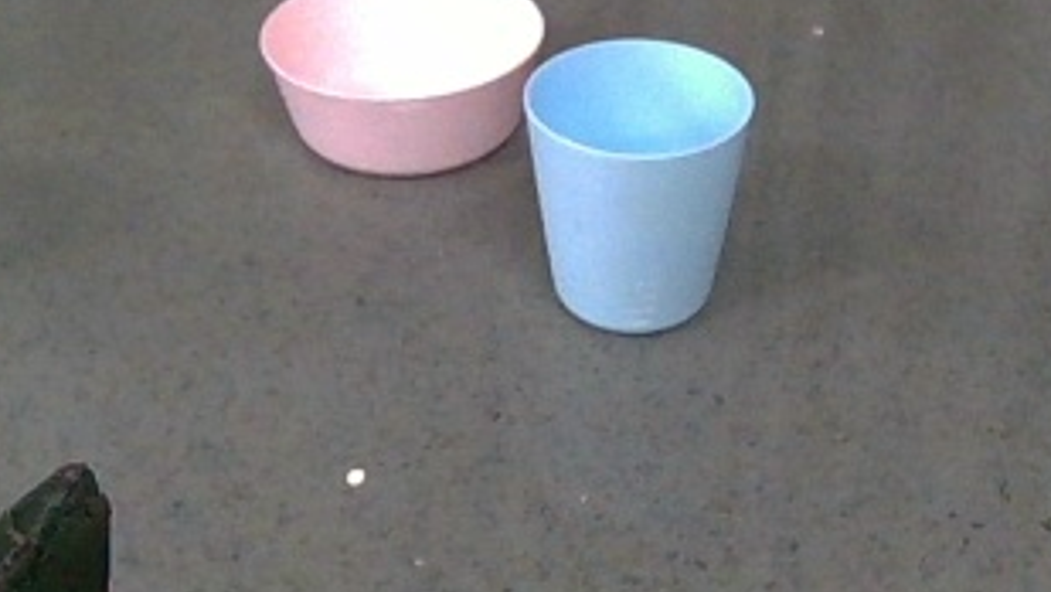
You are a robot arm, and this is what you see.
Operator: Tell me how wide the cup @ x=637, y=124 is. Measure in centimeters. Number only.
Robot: 6.5
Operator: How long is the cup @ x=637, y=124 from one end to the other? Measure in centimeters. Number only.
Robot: 10.6
